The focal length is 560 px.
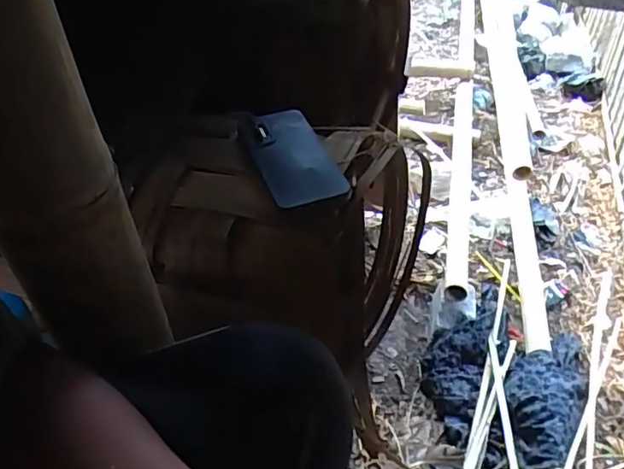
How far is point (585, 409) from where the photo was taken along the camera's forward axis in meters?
1.395

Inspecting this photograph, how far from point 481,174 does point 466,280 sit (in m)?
0.713

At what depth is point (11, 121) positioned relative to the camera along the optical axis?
0.937 feet

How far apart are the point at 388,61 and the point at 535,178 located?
157.6 centimetres

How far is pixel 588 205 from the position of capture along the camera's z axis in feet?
7.577

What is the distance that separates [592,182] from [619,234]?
16.72 inches

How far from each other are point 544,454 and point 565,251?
90.6 centimetres

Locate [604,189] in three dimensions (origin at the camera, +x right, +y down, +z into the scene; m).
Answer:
(1.303, -0.202, 2.459)

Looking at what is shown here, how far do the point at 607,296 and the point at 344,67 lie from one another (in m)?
1.319

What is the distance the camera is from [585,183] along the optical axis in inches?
94.61

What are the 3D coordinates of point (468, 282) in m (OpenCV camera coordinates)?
(0.519, 0.159, 1.849)

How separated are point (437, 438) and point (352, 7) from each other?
3.391 ft

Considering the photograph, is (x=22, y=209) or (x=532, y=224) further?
(x=532, y=224)

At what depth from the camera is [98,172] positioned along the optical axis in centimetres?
32.6

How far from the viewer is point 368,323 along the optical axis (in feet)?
3.069

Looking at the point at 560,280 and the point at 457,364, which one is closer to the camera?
the point at 457,364

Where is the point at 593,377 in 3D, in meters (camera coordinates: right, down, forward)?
(0.765, 0.387, 1.503)

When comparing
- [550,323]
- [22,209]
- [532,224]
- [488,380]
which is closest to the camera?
[22,209]

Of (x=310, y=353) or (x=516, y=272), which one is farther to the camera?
(x=516, y=272)

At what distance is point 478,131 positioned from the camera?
108.02 inches

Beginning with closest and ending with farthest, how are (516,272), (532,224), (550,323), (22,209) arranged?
(22,209)
(550,323)
(516,272)
(532,224)

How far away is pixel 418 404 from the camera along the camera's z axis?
1470 millimetres

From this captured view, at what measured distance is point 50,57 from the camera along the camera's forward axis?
10.90 inches
